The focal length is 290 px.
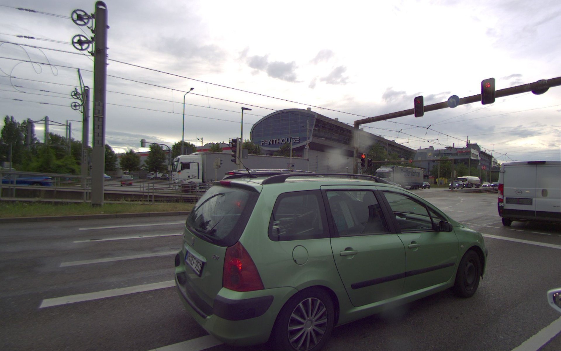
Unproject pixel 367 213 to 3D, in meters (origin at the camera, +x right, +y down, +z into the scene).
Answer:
(0.83, 0.34, 2.83)

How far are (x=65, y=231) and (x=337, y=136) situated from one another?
74078 millimetres

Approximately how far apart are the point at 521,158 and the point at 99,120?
14601mm

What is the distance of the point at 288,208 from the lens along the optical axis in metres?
2.57

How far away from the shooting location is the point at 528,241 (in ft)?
23.3

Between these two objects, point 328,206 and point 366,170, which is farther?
point 366,170

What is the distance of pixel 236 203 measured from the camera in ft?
7.19

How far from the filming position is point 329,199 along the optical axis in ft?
9.91

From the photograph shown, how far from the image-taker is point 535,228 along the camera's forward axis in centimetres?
927

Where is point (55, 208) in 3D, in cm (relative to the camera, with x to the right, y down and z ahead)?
(-733, 97, 931)

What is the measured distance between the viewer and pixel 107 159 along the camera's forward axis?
80.0m

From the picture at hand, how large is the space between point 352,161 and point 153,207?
44.2ft

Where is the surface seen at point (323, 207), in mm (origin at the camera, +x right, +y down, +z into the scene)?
(426, 303, 3046)

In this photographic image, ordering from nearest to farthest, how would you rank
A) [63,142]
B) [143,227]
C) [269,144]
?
[143,227]
[63,142]
[269,144]

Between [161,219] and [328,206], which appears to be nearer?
[328,206]

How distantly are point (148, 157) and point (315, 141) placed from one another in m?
41.9

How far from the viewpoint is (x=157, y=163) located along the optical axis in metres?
76.6

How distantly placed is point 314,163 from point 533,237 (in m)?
69.0

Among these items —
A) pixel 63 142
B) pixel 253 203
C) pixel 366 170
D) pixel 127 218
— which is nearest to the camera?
pixel 253 203

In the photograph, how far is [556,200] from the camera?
8.68 meters

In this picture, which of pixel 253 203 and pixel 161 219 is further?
pixel 161 219

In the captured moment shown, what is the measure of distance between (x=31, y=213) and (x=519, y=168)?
50.1ft

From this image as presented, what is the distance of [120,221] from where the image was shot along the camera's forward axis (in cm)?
832
